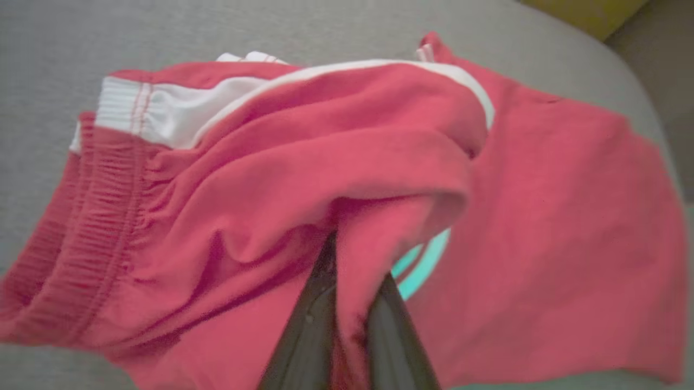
Q: i need the depth for pixel column 595, row 221
A: 26.4 centimetres
B: 18.3 centimetres
C: 12.7 centimetres
A: B: 18.3 centimetres
Q: i need the depth for pixel column 505, row 307
A: 24.8 centimetres
B: 15.6 centimetres
C: 9.8 centimetres
D: 39.5 centimetres
A: B: 15.6 centimetres
Q: i need the depth for pixel column 560, row 223
A: 8.2 centimetres
B: 17.7 centimetres
A: B: 17.7 centimetres
Q: i need the depth for pixel column 589, row 325
A: 16.6 centimetres
B: 9.9 centimetres
C: 27.8 centimetres
D: 46.5 centimetres
A: A: 16.6 centimetres
